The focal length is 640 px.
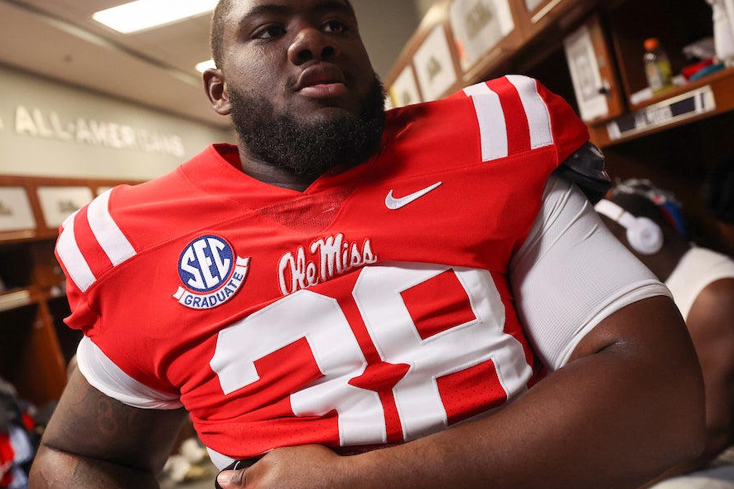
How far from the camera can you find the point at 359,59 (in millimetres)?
971

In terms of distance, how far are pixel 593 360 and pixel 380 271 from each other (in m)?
0.28

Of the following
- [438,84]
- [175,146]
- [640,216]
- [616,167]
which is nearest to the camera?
[640,216]

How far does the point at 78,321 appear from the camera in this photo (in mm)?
924

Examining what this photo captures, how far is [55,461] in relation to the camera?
0.97 meters

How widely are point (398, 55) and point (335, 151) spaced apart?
498 cm

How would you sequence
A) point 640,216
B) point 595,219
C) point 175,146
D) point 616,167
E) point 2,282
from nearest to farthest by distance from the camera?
point 595,219 → point 640,216 → point 616,167 → point 2,282 → point 175,146

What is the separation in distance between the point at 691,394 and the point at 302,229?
509mm

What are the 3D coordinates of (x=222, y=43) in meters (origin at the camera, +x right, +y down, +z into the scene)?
(-0.23, -0.32, 1.05)

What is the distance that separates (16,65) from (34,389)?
2834mm

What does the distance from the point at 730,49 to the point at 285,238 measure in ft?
4.40

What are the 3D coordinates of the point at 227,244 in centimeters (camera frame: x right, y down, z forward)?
(-18, 0, 86)

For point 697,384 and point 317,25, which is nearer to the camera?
point 697,384

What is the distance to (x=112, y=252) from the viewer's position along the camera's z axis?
0.89m

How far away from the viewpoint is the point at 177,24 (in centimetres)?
580

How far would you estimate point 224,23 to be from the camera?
40.6 inches

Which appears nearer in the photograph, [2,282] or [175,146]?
[2,282]

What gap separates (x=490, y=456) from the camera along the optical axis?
0.63 meters

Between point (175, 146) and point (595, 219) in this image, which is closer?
point (595, 219)

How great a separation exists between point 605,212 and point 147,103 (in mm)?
7049

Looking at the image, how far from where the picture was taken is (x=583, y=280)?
751mm

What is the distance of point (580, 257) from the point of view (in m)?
0.77

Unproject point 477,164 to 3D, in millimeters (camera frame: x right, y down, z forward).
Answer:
(150, -108, 854)
